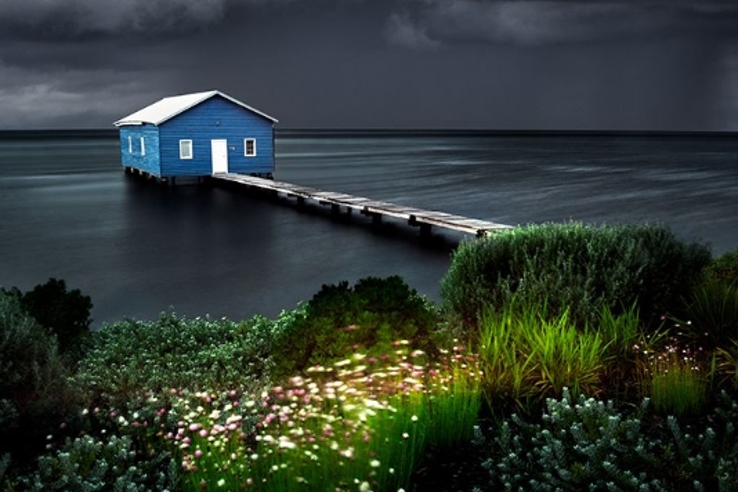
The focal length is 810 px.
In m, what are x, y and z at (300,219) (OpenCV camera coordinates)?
(-3.37, -1.32, 39.90)

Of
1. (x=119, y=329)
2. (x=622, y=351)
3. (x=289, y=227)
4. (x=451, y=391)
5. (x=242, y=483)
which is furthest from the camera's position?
(x=289, y=227)

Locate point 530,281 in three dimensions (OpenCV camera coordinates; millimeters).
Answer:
(1819, 399, 9251)

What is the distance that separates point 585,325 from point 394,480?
3.79m

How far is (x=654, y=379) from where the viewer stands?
6.74 metres

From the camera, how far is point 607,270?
9.34 metres

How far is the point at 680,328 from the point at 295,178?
6726 cm

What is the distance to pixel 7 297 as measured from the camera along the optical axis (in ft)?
34.2

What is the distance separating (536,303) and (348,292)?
2.39 m

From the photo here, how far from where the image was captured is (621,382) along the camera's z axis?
7426 mm

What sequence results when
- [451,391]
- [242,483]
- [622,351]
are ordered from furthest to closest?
[622,351], [451,391], [242,483]

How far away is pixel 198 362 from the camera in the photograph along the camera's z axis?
1155cm

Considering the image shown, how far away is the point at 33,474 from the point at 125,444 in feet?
2.01

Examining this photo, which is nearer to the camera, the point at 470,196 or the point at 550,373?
the point at 550,373

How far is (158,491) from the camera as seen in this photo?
18.0ft

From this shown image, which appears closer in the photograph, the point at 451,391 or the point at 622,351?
the point at 451,391

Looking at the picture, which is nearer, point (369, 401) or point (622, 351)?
point (369, 401)

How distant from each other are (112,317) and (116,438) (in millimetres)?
16090

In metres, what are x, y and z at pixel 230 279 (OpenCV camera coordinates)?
(-4.60, 1.12, 26.79)

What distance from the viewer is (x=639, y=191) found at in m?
64.7

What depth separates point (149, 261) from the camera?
3008 centimetres

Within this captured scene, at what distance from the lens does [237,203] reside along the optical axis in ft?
149

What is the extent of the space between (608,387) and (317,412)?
277 cm
